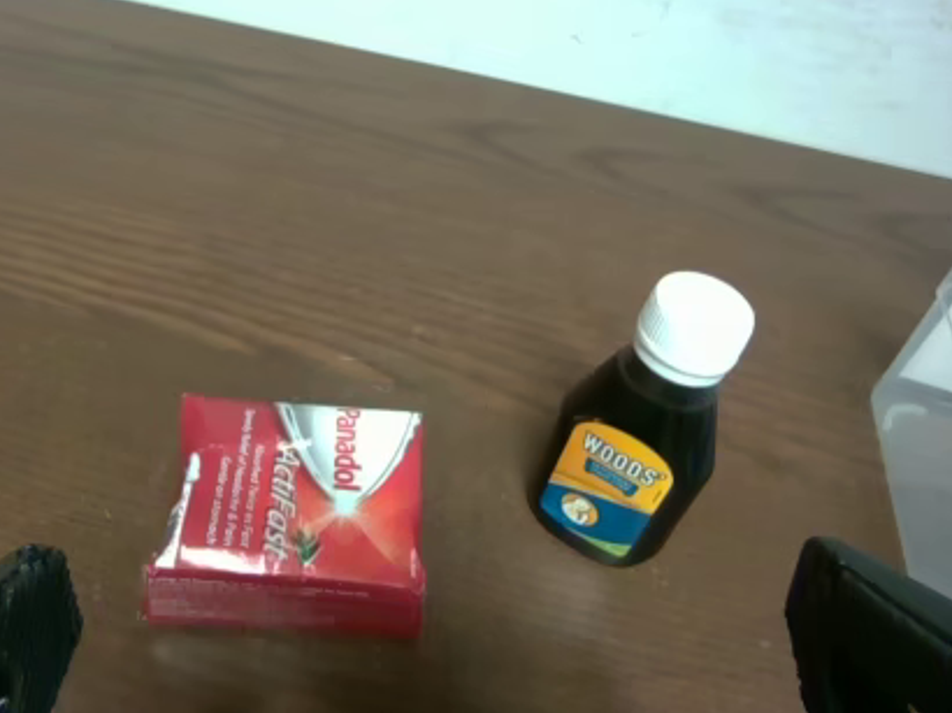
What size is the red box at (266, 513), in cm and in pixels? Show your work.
Actual size ≈ 7.6 cm
Edges: (175, 509), (418, 521)
Size in the image = √((418 − 175)² + (521 − 509)²) = 243 px
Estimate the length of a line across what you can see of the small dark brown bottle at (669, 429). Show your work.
Actual size ≈ 4.8 cm
Edges: (591, 374), (714, 461)
Size in the image = √((714 − 591)² + (461 − 374)²) = 151 px
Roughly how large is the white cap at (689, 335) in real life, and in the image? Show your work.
Actual size ≈ 3.3 cm
Edges: (669, 376), (718, 279)
Size in the image = √((718 − 669)² + (376 − 279)²) = 109 px
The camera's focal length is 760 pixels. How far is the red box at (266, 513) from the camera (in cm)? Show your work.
Distance = focal length × actual size / size in the image = 760 × 7.6 / 243 = 23.8 cm
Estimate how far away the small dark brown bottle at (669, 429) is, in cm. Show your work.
Distance = focal length × actual size / size in the image = 760 × 4.8 / 151 = 24.2 cm
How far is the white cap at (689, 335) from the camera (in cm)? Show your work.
Distance = focal length × actual size / size in the image = 760 × 3.3 / 109 = 23.0 cm
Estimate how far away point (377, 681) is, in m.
0.235
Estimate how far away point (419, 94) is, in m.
0.551
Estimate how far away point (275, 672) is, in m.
0.233
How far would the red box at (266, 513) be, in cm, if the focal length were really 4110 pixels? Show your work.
Distance = focal length × actual size / size in the image = 4110 × 7.6 / 243 = 128.5 cm
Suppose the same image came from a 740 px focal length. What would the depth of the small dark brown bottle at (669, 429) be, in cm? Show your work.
Distance = focal length × actual size / size in the image = 740 × 4.8 / 151 = 23.5 cm
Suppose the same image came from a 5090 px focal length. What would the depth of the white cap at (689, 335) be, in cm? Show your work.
Distance = focal length × actual size / size in the image = 5090 × 3.3 / 109 = 154.1 cm
